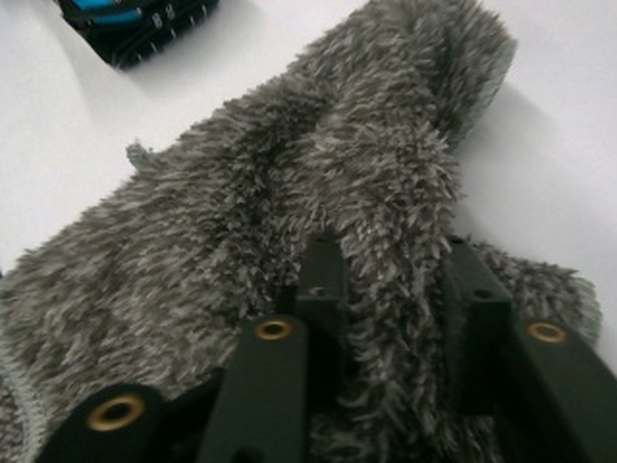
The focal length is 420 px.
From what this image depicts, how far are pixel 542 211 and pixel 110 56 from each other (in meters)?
0.195

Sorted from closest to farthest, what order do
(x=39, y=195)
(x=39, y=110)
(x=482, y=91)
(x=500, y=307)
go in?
1. (x=500, y=307)
2. (x=482, y=91)
3. (x=39, y=195)
4. (x=39, y=110)

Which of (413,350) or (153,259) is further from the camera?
(153,259)

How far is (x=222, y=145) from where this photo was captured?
4.64 inches

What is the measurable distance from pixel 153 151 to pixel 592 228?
0.559ft

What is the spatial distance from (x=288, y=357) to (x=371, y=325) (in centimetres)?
2.3

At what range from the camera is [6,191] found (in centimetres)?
19.4

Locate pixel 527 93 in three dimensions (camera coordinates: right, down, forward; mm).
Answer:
(83, -53, 153)

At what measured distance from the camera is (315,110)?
0.415 ft

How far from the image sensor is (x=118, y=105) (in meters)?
0.200

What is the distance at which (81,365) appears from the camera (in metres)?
0.099

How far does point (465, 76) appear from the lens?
0.123 meters

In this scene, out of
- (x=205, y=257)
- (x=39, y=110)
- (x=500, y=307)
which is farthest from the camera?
(x=39, y=110)

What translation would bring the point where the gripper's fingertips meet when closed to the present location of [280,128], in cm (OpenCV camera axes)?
(-2.6, -3.7, 1.2)

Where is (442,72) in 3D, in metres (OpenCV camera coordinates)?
(0.041, -0.049, 0.125)

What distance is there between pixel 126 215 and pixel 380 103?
74 millimetres

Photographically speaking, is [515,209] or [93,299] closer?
[93,299]

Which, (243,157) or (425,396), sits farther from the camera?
(243,157)

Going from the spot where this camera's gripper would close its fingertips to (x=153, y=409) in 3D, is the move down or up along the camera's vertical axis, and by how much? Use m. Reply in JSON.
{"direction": "down", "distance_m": 0.017}

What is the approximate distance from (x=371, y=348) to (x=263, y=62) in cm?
15.3

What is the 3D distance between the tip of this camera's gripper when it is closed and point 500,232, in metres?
0.051

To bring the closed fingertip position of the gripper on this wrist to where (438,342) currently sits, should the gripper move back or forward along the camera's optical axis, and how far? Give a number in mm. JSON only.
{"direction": "back", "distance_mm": 31}

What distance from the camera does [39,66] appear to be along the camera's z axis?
22.5 cm

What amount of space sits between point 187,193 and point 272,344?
0.061 meters

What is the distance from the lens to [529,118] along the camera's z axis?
149mm

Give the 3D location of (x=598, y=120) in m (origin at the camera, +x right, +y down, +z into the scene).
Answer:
(0.104, -0.040, 0.141)

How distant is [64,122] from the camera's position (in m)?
0.204
